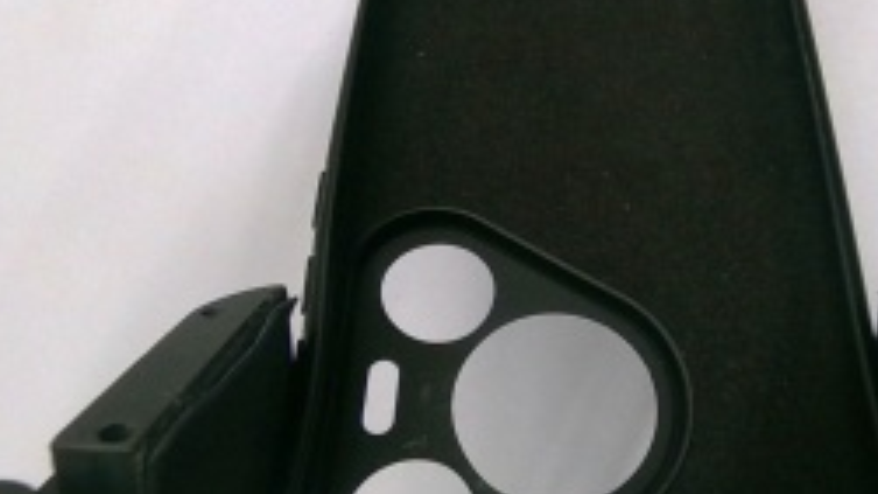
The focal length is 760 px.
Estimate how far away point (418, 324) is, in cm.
20.8
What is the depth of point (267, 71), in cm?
24.7
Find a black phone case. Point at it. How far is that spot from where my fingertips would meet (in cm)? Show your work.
Where the fingertips would meet: pixel (574, 327), depth ≈ 11.2 cm
Black phone case: pixel (582, 134), depth ≈ 11.5 cm
Ahead = object depth - fingertip depth = 11.5 - 11.2 = 0.3 cm
Right of the fingertips ≈ 0.2 cm
Down from the fingertips ≈ -2.9 cm
Distance = sqrt(ahead^2 + right^2 + down^2) = sqrt(0.3^2 + 0.2^2 + (-2.9)^2) = 2.9 cm
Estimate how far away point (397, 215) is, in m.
0.109
